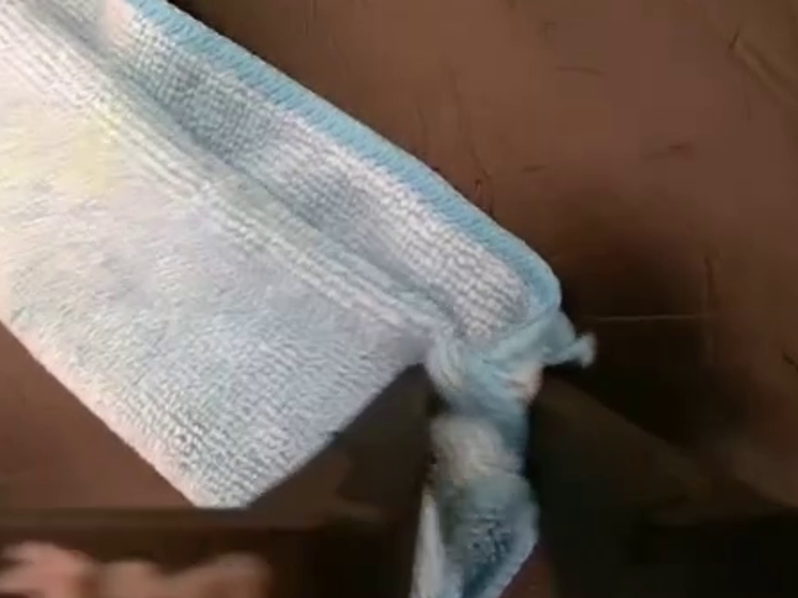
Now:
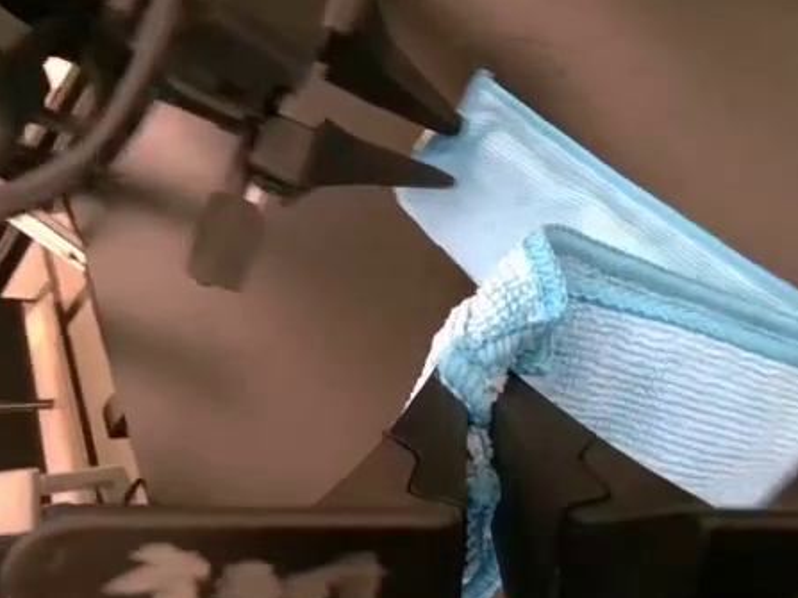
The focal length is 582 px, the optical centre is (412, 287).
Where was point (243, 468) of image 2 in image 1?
out of view
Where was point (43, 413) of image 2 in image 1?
out of view
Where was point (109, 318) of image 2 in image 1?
out of view
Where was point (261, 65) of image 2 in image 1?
out of view
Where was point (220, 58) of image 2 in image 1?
out of view
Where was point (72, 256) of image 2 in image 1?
out of view
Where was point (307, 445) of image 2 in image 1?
out of view
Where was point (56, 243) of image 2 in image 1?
out of view
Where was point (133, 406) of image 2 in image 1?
out of view
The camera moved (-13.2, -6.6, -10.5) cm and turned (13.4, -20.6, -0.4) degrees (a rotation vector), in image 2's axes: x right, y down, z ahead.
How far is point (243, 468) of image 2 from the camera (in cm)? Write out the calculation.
Same point in image 1: out of view, so can't triangulate
Estimated depth: about 38.2 cm
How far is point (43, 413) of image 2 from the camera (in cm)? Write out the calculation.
Same point in image 1: out of view, so can't triangulate
Estimated depth: about 234.0 cm
